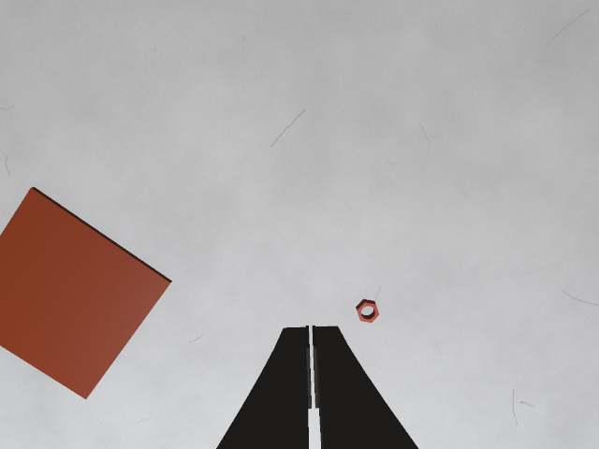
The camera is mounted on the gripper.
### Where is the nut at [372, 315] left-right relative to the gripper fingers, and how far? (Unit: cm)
right by 3.1

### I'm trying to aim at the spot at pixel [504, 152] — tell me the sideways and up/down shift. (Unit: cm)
right by 9.0, up by 5.8

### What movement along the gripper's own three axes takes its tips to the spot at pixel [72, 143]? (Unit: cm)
left by 10.8, up by 6.3, forward by 8.8

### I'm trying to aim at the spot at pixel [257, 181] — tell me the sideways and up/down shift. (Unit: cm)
left by 2.4, up by 4.5

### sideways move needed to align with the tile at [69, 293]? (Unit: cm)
left by 11.5

